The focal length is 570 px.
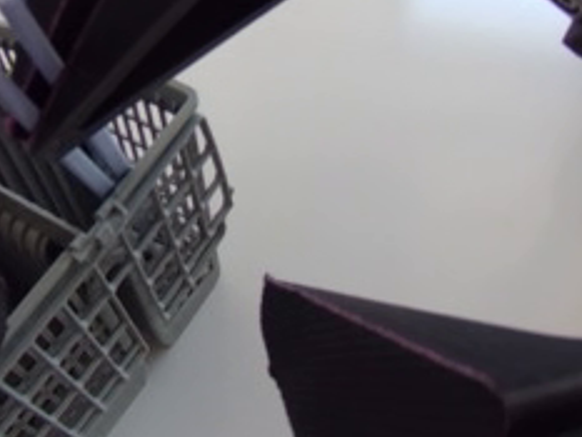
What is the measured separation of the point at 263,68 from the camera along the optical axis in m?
0.353

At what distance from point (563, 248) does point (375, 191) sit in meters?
0.109

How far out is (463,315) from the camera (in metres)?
0.262

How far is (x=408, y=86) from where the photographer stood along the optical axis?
13.49 inches

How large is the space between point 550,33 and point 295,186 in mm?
233

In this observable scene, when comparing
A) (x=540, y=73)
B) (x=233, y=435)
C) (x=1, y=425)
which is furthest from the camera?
(x=540, y=73)

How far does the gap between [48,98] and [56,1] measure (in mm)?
18

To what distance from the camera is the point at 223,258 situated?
280 mm

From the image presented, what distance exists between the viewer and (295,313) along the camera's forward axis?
0.096 m

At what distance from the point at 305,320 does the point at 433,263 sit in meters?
0.198

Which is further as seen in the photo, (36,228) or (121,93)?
(36,228)

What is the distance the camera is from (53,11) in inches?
3.48

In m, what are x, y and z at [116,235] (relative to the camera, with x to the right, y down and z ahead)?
(-0.052, 0.006, 0.164)

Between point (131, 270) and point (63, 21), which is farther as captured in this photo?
point (131, 270)

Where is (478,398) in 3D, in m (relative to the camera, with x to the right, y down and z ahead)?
(0.020, 0.018, 0.054)

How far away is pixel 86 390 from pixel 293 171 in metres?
0.165

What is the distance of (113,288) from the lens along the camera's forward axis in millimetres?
176

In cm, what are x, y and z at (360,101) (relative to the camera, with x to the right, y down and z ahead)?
(4.4, -6.9, 33.7)

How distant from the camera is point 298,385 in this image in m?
0.096

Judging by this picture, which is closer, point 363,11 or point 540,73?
point 540,73

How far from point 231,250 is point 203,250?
0.050 meters

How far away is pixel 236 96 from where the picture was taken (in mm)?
340

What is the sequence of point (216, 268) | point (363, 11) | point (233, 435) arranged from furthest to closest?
point (363, 11)
point (216, 268)
point (233, 435)
